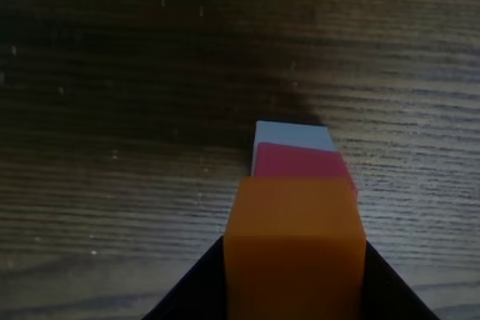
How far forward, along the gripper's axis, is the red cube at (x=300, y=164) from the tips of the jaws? Estimated 2.4 centimeters.
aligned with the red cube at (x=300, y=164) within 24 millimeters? Yes.
